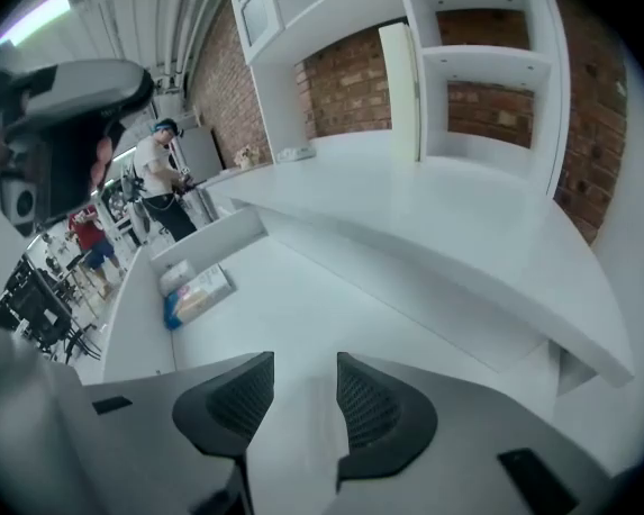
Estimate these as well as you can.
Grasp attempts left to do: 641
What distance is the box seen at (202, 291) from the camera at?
Looks like 248 mm.

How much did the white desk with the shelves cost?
Can't tell from the photo

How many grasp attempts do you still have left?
641 grasp attempts

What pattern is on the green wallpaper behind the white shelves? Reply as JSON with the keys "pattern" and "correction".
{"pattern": null, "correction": "There is no green wallpaper behind the shelves; the wall there is reddish-brown brick."}

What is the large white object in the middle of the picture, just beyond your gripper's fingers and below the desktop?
An open drawer

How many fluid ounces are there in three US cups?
Three US cups is 24 US fluid ounces.

